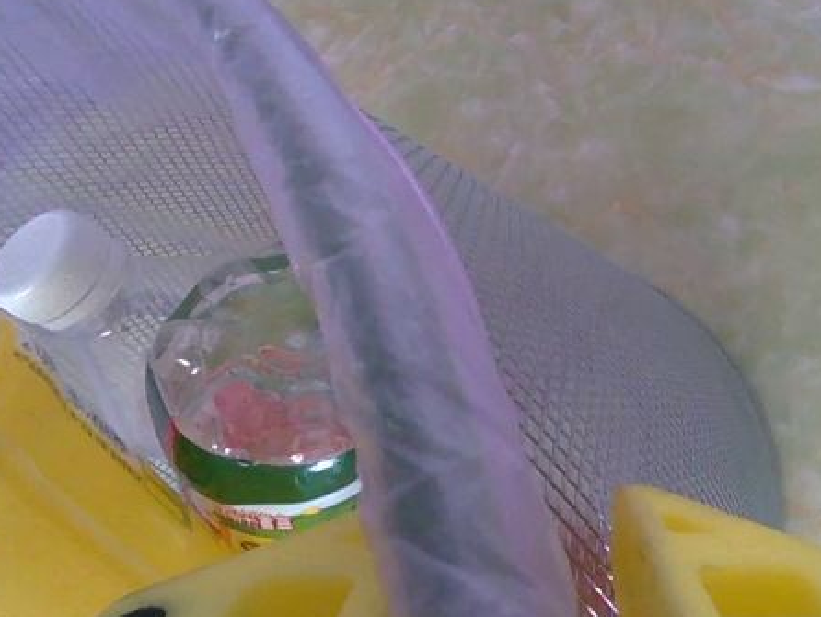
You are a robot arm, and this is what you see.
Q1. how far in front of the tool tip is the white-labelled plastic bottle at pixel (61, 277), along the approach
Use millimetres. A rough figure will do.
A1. About 100 mm.

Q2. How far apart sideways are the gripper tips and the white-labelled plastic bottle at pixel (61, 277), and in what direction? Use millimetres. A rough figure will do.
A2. Left: 122 mm.

